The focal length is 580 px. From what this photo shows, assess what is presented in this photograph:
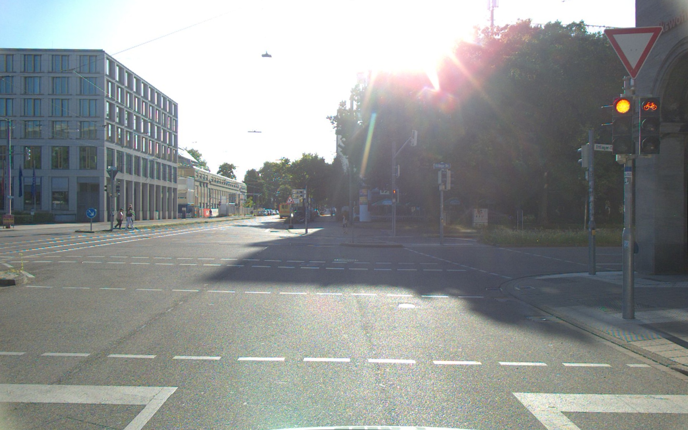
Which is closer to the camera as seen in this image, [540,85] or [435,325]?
[435,325]

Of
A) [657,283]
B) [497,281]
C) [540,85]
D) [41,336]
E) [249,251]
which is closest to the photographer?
[41,336]

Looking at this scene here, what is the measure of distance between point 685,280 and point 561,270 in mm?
4406

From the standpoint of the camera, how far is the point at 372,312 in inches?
364

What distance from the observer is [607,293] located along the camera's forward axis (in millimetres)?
10978

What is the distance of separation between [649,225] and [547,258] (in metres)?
5.47

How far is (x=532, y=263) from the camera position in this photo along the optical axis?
59.9 feet

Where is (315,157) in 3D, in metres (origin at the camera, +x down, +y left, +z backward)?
(-6.86, 4.55, -76.52)

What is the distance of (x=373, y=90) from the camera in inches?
2014

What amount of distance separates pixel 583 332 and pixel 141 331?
593cm

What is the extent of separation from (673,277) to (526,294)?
3589 millimetres

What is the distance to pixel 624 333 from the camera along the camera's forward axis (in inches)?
308

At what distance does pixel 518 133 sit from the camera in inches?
1663

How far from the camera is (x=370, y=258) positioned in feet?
64.1

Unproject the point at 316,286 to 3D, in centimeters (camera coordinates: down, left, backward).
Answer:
(154, 71, -1245)

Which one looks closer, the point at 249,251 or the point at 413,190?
the point at 249,251

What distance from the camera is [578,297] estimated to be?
1074 cm

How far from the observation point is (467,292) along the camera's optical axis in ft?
39.0

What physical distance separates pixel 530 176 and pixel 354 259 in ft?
115

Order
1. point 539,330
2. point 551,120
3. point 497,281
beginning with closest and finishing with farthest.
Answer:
point 539,330
point 497,281
point 551,120

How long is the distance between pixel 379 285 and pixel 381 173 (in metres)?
33.2

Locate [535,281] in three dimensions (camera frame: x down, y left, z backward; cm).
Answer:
(155, -434, -1352)

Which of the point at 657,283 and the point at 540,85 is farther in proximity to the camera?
the point at 540,85
